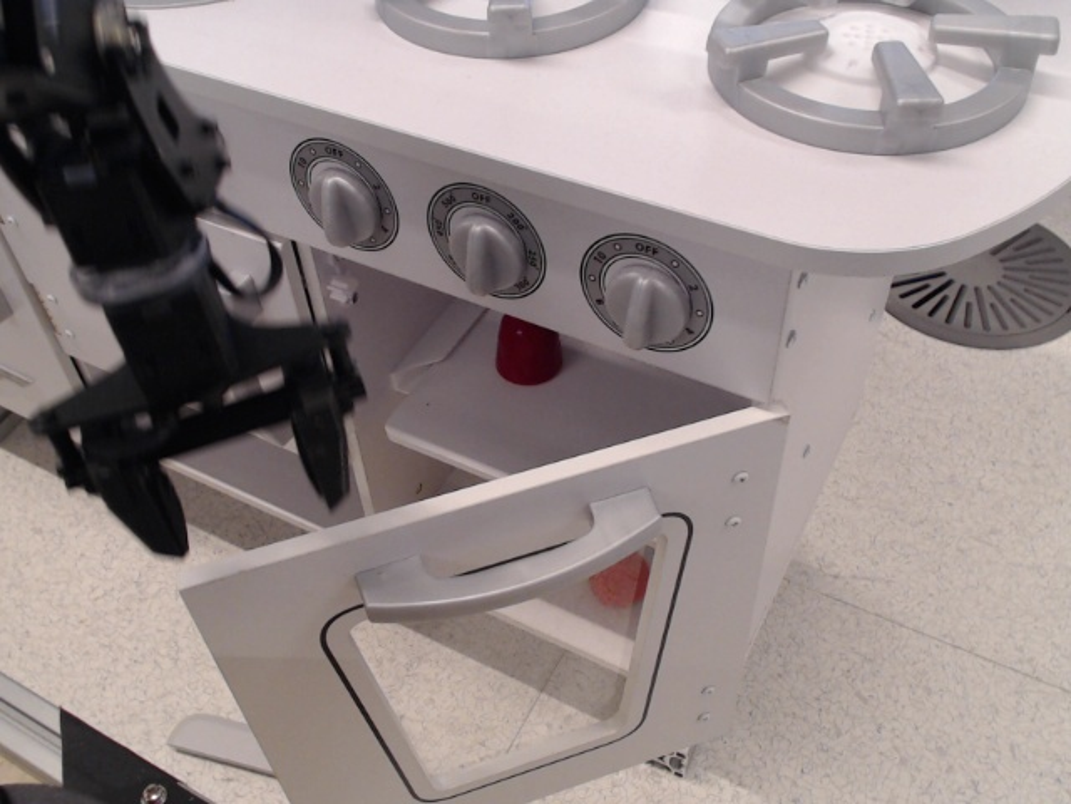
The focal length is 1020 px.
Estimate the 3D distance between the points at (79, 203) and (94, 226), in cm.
0.8
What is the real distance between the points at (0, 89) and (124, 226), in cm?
6.2
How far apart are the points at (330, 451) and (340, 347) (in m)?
0.037
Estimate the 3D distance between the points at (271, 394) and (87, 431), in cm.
5.9
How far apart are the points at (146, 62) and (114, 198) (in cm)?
3.7
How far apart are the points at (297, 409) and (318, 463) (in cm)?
2.3
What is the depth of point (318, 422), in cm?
34.1
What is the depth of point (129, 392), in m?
0.327
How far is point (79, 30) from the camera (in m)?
0.240
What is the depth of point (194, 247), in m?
0.301
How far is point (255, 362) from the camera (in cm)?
33.0
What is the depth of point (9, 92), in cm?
22.6
